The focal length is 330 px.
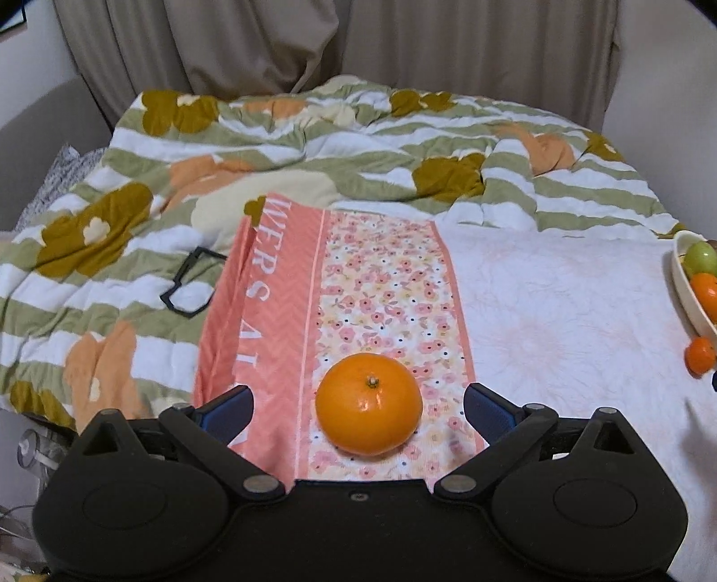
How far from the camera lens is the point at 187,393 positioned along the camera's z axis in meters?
0.426

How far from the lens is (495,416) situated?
0.373ft

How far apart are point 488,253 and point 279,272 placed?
0.605ft

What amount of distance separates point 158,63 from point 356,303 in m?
1.331

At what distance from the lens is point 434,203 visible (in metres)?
0.610

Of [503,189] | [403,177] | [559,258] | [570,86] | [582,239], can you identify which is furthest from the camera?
[570,86]

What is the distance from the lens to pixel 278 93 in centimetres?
102.3

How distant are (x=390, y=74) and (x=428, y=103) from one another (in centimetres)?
29.1

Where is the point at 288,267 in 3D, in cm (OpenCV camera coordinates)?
(-6.0, -3.8, 27.8)

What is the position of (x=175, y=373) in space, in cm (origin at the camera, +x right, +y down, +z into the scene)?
(-26.9, 8.9, 43.2)

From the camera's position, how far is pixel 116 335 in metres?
0.460

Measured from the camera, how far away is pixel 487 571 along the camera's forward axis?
0.038 meters

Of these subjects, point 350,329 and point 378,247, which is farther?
point 378,247

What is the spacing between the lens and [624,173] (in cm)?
69.0

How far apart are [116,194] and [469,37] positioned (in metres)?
1.263

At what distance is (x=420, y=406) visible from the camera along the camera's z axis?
0.593 ft

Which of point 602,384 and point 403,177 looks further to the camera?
point 403,177

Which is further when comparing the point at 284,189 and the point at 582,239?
the point at 284,189

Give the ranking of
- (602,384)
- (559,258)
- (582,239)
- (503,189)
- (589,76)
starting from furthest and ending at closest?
(589,76)
(503,189)
(582,239)
(559,258)
(602,384)

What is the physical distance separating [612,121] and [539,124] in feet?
1.501

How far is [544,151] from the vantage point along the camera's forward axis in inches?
27.60

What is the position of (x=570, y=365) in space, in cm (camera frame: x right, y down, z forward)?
(16.0, 4.0, 21.5)

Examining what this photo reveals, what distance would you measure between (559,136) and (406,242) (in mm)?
855
